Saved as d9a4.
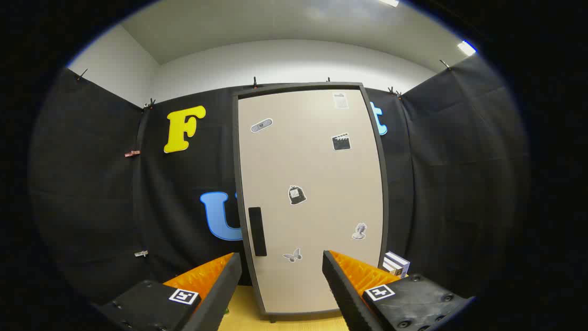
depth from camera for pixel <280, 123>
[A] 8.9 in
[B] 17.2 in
[B]
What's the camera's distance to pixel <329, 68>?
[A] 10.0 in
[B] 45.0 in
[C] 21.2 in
[B]
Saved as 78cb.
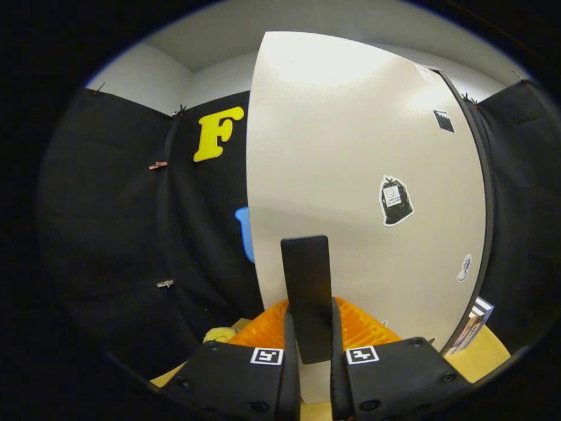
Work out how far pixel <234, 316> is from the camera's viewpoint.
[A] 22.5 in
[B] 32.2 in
[B]
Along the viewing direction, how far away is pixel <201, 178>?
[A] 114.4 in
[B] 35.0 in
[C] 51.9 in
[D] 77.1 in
[B]
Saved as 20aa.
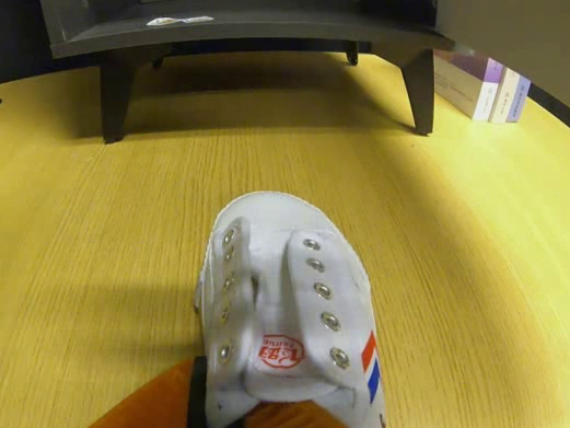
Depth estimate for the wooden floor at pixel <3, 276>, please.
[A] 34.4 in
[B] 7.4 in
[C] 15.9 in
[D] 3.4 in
[B]
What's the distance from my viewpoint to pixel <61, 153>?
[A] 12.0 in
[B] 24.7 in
[A]
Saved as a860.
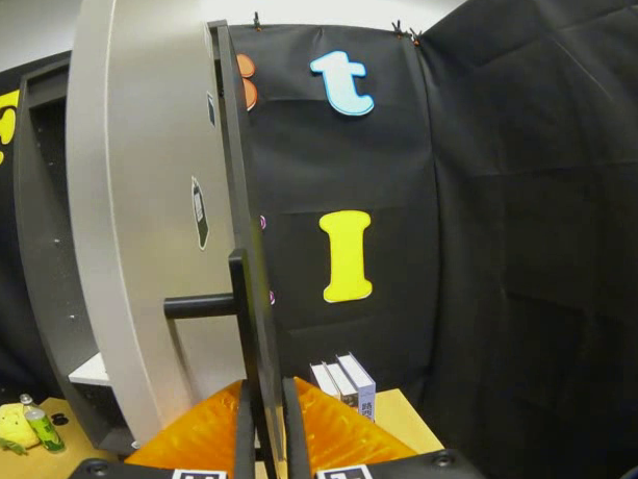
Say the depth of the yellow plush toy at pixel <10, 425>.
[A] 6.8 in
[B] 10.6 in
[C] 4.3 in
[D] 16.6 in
[D]
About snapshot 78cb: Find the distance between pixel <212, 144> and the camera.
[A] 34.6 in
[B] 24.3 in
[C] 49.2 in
[A]
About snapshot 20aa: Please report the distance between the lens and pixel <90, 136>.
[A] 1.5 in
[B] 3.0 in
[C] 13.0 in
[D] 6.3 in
[C]
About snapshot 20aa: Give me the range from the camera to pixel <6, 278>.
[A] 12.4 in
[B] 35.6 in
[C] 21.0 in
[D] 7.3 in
[D]
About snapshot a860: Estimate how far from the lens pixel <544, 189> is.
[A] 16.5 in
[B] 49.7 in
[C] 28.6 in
[C]
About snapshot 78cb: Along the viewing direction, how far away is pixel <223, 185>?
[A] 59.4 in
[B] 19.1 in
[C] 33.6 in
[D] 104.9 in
[C]
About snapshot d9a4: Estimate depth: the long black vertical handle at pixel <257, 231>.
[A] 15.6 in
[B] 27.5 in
[A]
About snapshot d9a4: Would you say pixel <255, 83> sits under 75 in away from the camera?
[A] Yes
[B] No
[A]
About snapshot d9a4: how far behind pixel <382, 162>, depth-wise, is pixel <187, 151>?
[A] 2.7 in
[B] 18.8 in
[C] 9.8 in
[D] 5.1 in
[B]
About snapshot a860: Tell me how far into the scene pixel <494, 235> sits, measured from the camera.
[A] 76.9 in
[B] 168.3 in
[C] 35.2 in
[C]
